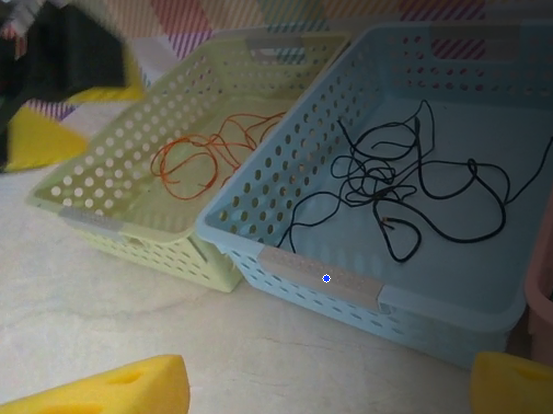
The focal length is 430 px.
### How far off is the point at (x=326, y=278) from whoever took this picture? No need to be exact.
approximately 9 inches

